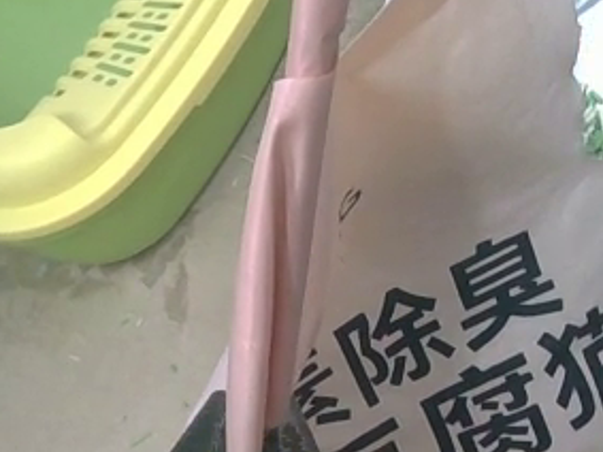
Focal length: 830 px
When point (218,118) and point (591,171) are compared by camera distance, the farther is point (218,118).
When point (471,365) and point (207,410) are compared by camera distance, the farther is point (471,365).
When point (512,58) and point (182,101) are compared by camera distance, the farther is point (182,101).
